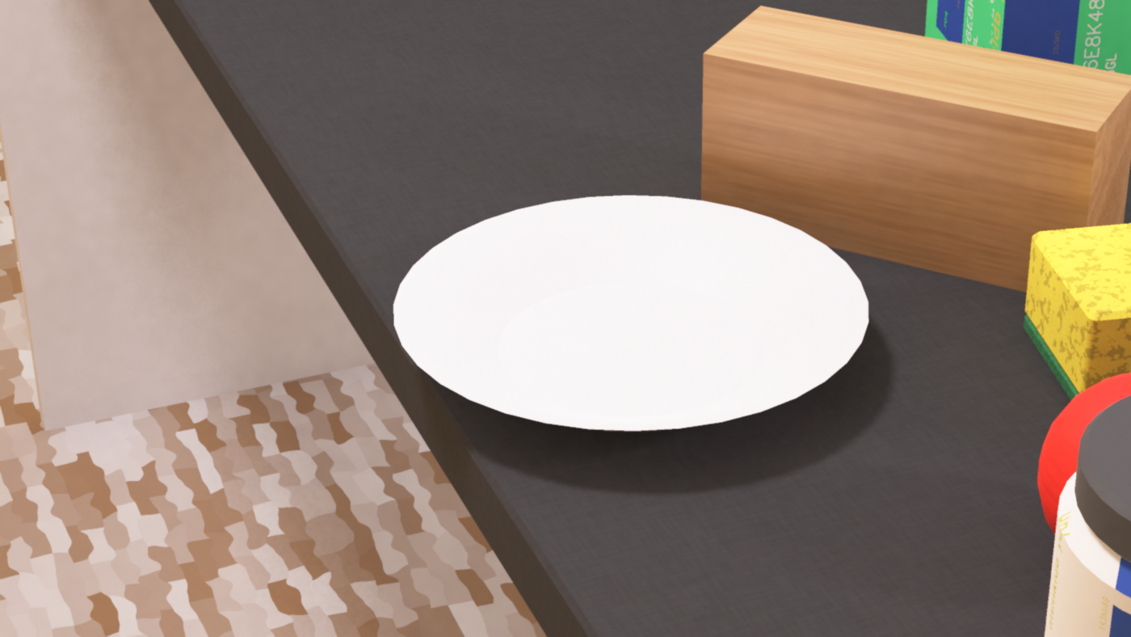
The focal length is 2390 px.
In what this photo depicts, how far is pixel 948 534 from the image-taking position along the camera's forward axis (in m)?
0.767

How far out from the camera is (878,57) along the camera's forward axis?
91.9cm

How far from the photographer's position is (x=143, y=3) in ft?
6.393

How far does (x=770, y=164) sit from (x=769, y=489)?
18.4cm

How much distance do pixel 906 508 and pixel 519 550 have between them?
12.6cm

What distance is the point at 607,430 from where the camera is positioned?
2.695 ft

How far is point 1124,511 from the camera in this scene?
57.3cm

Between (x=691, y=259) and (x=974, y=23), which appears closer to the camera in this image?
(x=691, y=259)

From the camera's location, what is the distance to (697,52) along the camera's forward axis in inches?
43.39

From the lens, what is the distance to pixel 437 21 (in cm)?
113.9

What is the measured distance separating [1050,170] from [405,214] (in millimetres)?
259

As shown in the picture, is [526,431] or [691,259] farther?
[691,259]

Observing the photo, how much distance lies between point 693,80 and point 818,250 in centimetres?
20.7

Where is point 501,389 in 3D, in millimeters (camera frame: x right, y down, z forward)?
(-22, 25, 830)

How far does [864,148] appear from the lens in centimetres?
90.9

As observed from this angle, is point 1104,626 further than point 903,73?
No

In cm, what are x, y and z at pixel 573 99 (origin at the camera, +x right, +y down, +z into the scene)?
(0.4, -9.7, 106.0)

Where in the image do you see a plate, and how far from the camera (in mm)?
(631, 313), 885 mm
